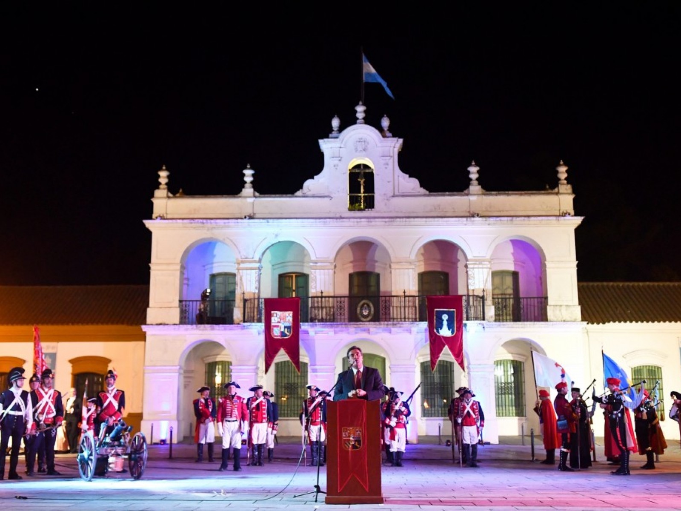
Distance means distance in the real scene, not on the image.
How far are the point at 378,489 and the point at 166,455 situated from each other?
1201 cm

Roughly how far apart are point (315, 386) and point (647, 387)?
11.8 meters

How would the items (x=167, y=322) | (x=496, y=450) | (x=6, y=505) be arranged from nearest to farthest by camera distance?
1. (x=6, y=505)
2. (x=496, y=450)
3. (x=167, y=322)

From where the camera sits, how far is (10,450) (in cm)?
1452

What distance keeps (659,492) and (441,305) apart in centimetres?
1215

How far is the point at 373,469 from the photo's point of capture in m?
9.98

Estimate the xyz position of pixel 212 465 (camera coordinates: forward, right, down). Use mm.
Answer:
(17583, -2950, 4846)

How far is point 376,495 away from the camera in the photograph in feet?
32.6

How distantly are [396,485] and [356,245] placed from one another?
601 inches

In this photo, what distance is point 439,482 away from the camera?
44.8ft

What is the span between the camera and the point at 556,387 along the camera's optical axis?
17396mm

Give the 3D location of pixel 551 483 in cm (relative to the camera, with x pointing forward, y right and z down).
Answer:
(1318, 368, 397)

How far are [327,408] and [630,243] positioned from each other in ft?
94.7

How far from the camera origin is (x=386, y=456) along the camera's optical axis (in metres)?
19.1

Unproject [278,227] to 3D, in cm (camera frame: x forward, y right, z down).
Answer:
(2582, -211, -95)

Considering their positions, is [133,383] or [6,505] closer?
[6,505]

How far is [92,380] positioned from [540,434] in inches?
628

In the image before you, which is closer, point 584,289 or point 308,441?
point 308,441

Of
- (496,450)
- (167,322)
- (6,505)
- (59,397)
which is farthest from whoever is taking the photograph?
(167,322)

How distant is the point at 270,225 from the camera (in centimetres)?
2584

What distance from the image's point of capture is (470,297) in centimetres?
2528

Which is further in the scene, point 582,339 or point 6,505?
point 582,339

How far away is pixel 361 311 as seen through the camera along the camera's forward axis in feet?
83.0
